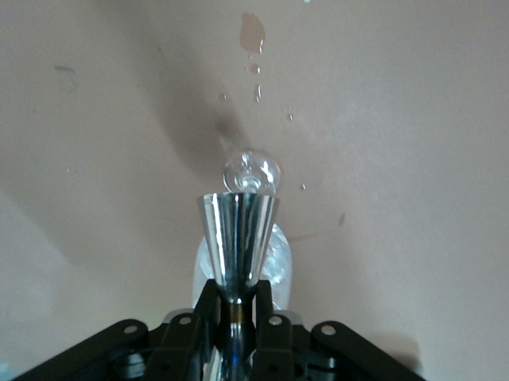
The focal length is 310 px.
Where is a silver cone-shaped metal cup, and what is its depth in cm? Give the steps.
Pixel: (237, 220)
Endpoints: (238, 193), (238, 303)
Size in the image = 303 − 193 = 110 px
Actual size ≈ 5.0 cm
Depth = focal length × actual size ÷ size in the image = 310 × 5.0 ÷ 110 = 14.1 cm
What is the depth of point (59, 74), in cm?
31.2
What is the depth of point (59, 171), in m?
0.374
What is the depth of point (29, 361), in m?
0.615
